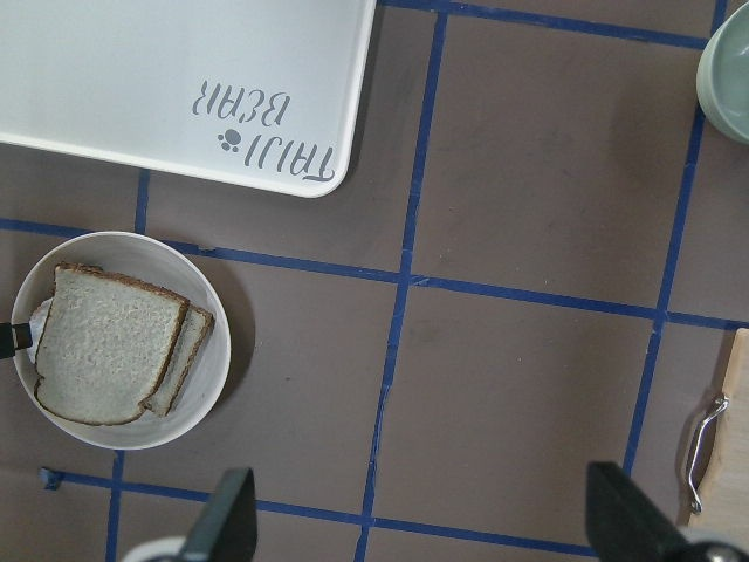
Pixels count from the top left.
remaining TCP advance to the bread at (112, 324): 31.1 centimetres
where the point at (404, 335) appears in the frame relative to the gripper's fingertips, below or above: above
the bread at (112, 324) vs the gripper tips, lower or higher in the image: higher
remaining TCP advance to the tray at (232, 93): 33.7 centimetres
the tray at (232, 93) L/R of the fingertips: left
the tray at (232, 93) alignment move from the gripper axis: 14.1 centimetres left and 19.4 centimetres up
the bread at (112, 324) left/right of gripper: left
